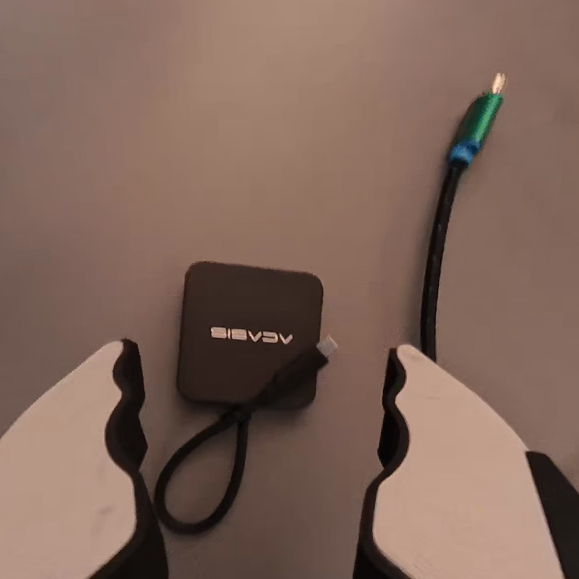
is the spot at [66, 492] closer than 5 in to the camera

yes

distance from the spot at [6, 170] to the spot at [66, 492]? Measure in inches.

7.4 in

Camera distance of the spot at [528, 54]? Measure in inches.

10.9 in

